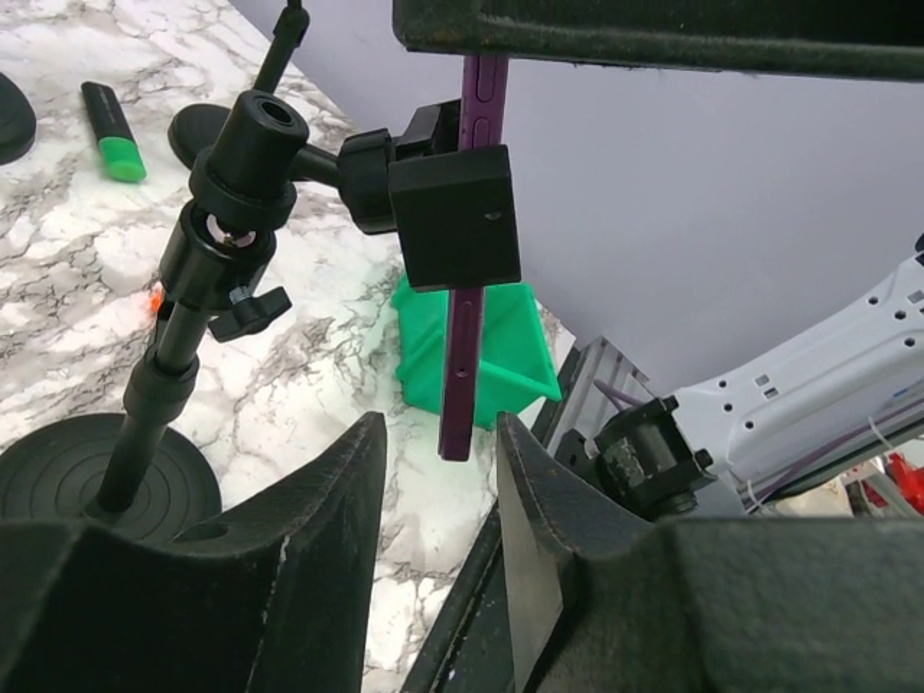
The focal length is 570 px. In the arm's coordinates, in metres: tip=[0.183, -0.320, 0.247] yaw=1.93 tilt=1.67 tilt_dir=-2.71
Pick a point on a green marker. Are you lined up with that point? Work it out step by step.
Green marker: pixel (117, 145)
Going straight down, the gripper lands at: (441, 425)
Error right in the image ≈ -0.179 m
Error up in the image ≈ 0.331 m
Image right, in the arm's axes = (cos(yaw), sin(yaw)) = (cos(1.93), sin(1.93)) = (-0.352, 0.936)
Image up, in the arm's axes = (-sin(yaw), cos(yaw)) = (-0.936, -0.352)
Move = error right * image right + error up * image up = -0.179 * (-0.352, 0.936) + 0.331 * (-0.936, -0.352) = (-0.247, -0.284) m
New position = tip + move = (0.183, -0.320) + (-0.247, -0.284) = (-0.064, -0.604) m
Length of the move = sqrt((-0.247)^2 + (-0.284)^2) = 0.376 m
Lined up (within 0.02 m)? 0.376 >= 0.02, so no
